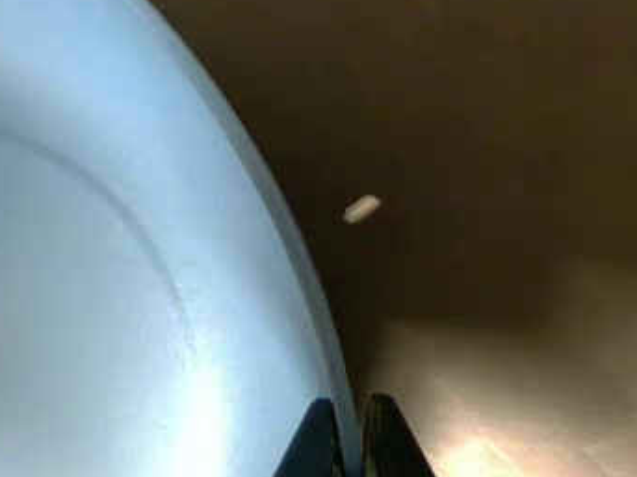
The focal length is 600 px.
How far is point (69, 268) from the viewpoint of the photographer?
0.13 m

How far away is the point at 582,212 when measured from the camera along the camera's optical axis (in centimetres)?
10.2

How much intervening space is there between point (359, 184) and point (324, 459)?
0.179ft

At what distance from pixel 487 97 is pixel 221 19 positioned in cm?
5.4

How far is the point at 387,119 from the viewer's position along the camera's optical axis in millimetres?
111

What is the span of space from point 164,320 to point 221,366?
0.01 metres

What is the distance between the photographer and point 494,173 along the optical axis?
0.348 ft

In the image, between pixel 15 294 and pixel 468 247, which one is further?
pixel 15 294

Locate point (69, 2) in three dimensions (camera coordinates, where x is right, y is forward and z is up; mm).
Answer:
(-48, 116, 45)

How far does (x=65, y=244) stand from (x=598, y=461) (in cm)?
11.2

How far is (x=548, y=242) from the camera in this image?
0.343ft

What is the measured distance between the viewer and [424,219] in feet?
0.36

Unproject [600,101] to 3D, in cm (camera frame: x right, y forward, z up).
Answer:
(4.8, 10.0, 2.3)

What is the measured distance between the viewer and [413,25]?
0.352 feet

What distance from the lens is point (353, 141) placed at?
11.3 centimetres

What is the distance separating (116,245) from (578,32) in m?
0.10

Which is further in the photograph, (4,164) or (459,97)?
(4,164)

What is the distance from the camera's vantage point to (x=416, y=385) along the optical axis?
11.5 cm

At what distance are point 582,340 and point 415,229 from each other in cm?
3.5

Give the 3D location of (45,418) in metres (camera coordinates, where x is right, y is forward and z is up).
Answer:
(-0.059, 0.134, -0.039)
